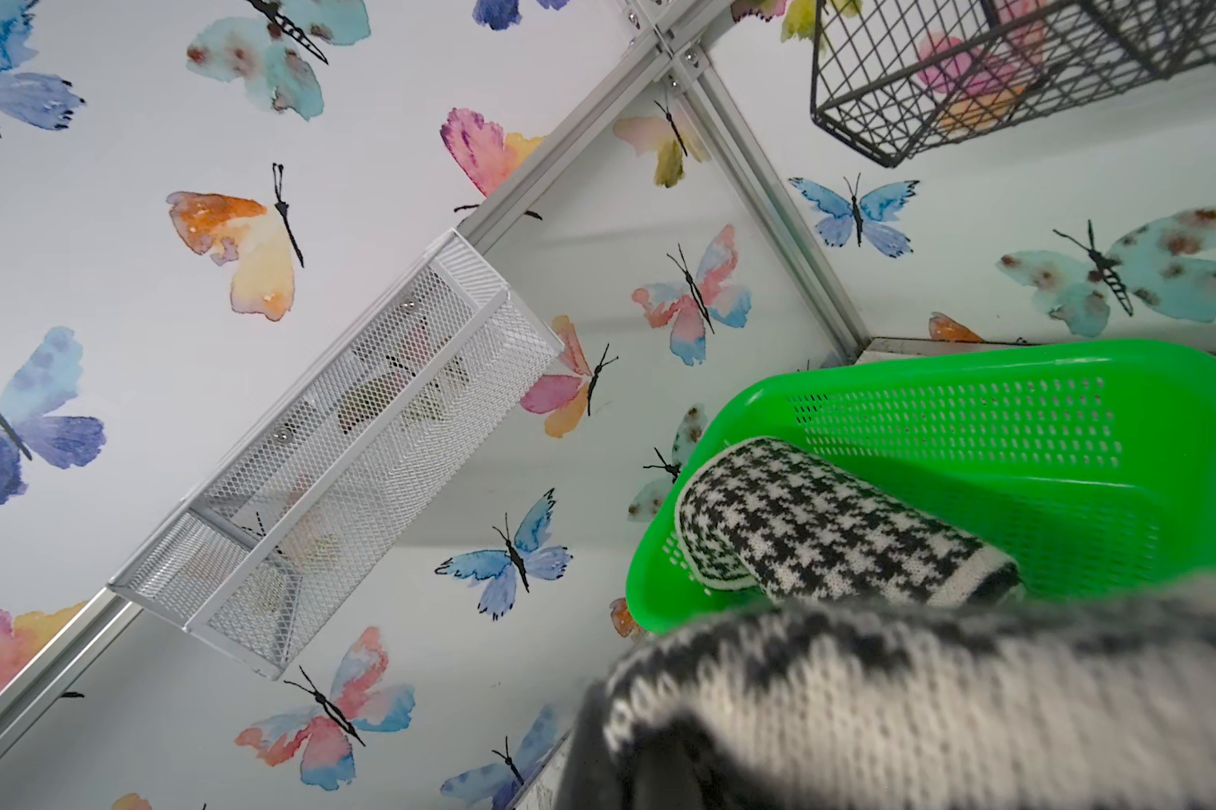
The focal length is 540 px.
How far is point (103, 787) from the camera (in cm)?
45.1
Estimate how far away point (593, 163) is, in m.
0.544
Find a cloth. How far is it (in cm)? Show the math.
Pixel: (784, 525)
Edges: (677, 503), (1000, 550)
Apparent size = √((1000 − 677)² + (550 − 503)²) = 326 px
Real size ≈ 23.1 cm
Depth = focal length × real size ÷ apparent size = 540 × 23.1 ÷ 326 = 38.3 cm
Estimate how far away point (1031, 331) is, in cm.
50.5
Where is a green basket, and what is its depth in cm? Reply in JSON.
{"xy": [1082, 451], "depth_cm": 36.5}
